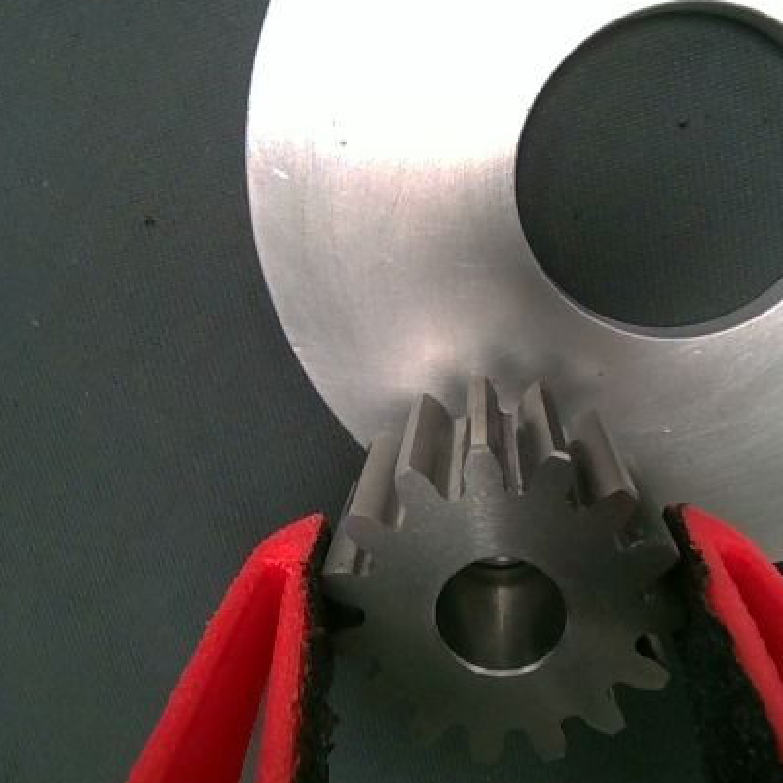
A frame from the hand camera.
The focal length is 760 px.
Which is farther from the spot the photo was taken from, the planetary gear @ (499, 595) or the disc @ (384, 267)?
The disc
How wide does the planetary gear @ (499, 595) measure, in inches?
1.5in
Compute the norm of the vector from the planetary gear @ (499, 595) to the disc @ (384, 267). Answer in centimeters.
5.5cm
